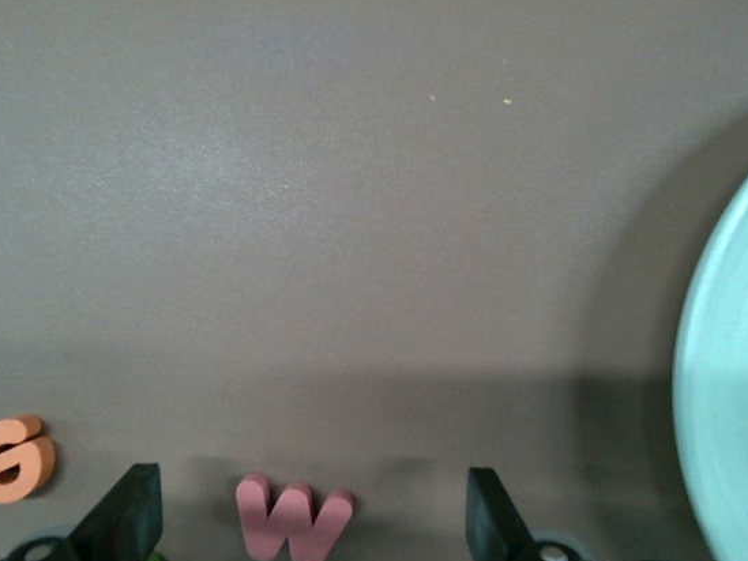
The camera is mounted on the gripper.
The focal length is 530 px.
If I want the fingers aimed exactly at the blue plate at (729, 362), how do I shift them without going forward?
1) left: 12.1 centimeters and up: 3.9 centimeters
2) right: 12.1 centimeters and up: 3.9 centimeters
3) right: 12.1 centimeters and down: 3.9 centimeters
4) left: 12.1 centimeters and down: 3.9 centimeters
Answer: 2
